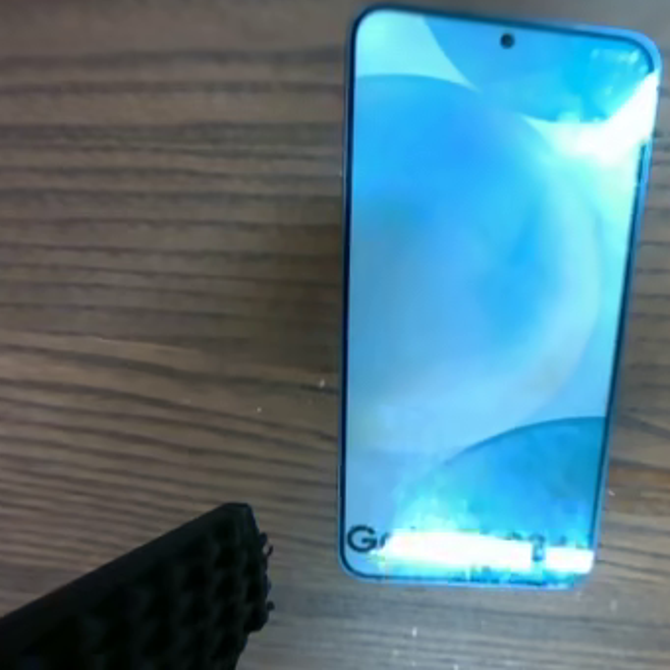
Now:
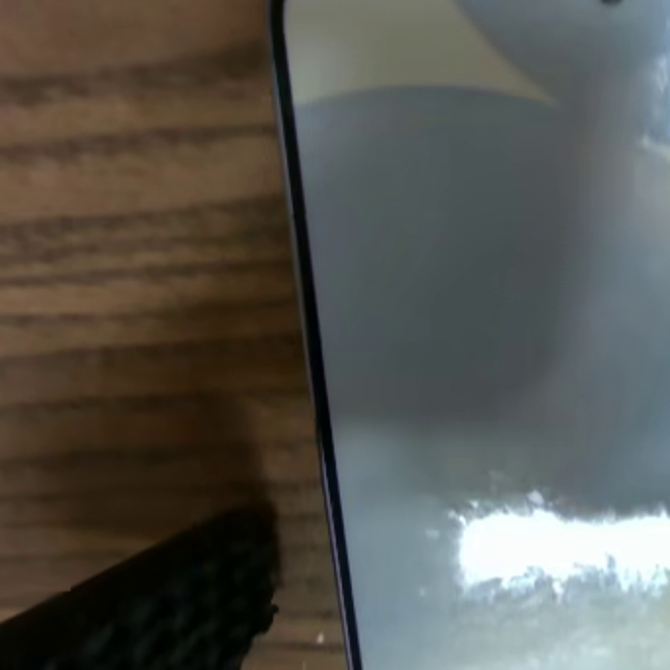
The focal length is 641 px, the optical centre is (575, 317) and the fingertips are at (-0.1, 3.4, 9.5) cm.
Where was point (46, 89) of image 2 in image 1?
[230, 58]
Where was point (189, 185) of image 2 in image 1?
[292, 112]
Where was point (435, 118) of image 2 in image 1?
[421, 92]
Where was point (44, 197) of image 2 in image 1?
[219, 111]
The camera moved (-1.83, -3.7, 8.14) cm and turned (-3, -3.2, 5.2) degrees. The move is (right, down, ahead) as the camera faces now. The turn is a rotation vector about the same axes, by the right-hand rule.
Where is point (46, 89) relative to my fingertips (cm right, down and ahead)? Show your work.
In image 1: (230, 58)
Lens distortion: small
Without the rotation = (230, 58) rotated by (3, 3.2, -5.2) degrees = (245, 57)
Parallax in x = 245 - 46 = 199 px
Pixels from centre = 245 - 575 = -330 px
Depth = (focal length · move right - pixels from centre · move ahead) / parallax = (641 · (-1.83) - (-330) · 8.14) / 199 = (-1173.03 - (-2686.2)) / 199 = 1513.17 / 199 = 7.6 cm
Right of the camera = (x - centre x) · depth / focal length = (46 - 575) · 7.6 / 641 = -6.3 cm
Down from the camera = (y - centre y) · depth / focal length = (89 - 317) · 7.6 / 641 = -2.7 cm
From the fingertips = (right, down, depth) - fingertips = (-6.3, -2.7, 7.6) - (-0.1, 3.4, 9.5) = (-6.2, -6.1, -1.9) cm
Would closing now pinch that exact spot? no
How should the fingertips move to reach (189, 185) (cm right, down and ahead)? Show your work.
In image 1: (292, 112)
Lens distortion: small
Without the rotation = (292, 112) rotated by (3, 3.2, -5.2) degrees = (311, 105)
Parallax in x = 311 - 189 = 122 px
Pixels from centre = 311 - 575 = -264 px
Depth = (focal length · move right - pixels from centre · move ahead) / parallax = (641 · (-1.83) - (-264) · 8.14) / 122 = (-1173.03 - (-2148.96)) / 122 = 975.93 / 122 = 8.0 cm
Right of the camera = (x - centre x) · depth / focal length = (189 - 575) · 8.0 / 641 = -4.8 cm
Down from the camera = (y - centre y) · depth / focal length = (185 - 317) · 8.0 / 641 = -1.6 cm
From the fingertips = (right, down, depth) - fingertips = (-4.8, -1.6, 8.0) - (-0.1, 3.4, 9.5) = (-4.7, -5.0, -1.5) cm
Would closing now pinch that exact spot? no
